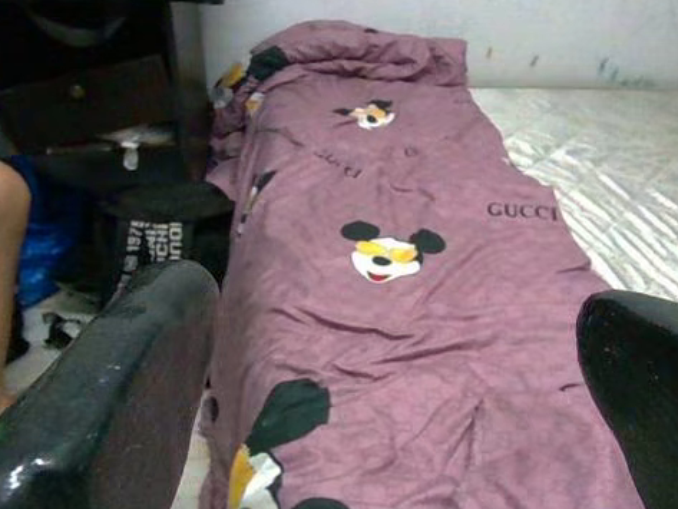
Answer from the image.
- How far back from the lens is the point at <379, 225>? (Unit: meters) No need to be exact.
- That's 0.81 m.
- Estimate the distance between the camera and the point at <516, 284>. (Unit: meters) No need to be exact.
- Around 0.70 m.
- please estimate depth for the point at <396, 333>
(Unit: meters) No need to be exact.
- 0.62 m from the camera.
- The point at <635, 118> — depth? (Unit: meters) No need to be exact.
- About 1.27 m from the camera.
